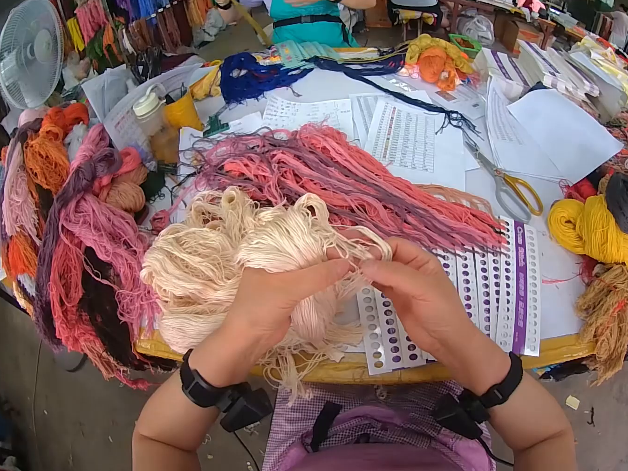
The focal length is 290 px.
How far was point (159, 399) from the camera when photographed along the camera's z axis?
0.245m

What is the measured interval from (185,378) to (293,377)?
0.147 meters

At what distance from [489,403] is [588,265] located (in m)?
0.370

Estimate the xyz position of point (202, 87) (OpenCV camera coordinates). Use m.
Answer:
(-0.336, -0.420, 0.708)

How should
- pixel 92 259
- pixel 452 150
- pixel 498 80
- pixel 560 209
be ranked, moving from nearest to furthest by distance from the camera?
pixel 560 209, pixel 92 259, pixel 452 150, pixel 498 80

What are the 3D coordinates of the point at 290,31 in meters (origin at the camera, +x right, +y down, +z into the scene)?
(-0.120, -0.818, 0.943)

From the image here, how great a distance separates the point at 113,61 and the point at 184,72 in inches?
98.79

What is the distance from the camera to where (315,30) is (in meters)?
0.931

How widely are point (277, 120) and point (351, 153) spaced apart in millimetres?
215

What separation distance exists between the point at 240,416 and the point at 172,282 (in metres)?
0.200

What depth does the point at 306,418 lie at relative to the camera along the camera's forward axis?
0.440 m

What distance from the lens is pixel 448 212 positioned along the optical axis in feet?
1.392

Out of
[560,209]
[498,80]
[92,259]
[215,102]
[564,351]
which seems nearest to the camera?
[564,351]

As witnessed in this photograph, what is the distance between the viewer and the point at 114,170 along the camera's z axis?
44.0cm

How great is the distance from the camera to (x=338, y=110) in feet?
2.050

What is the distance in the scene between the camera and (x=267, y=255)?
23.6 centimetres

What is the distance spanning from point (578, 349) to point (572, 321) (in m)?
0.052

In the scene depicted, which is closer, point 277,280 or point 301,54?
point 277,280

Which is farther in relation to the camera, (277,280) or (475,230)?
(475,230)

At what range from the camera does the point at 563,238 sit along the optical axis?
37.1 cm

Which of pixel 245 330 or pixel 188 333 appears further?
pixel 188 333

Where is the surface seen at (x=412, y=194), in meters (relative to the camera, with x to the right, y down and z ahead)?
(0.163, -0.068, 0.452)

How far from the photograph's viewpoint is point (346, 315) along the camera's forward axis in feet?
1.274
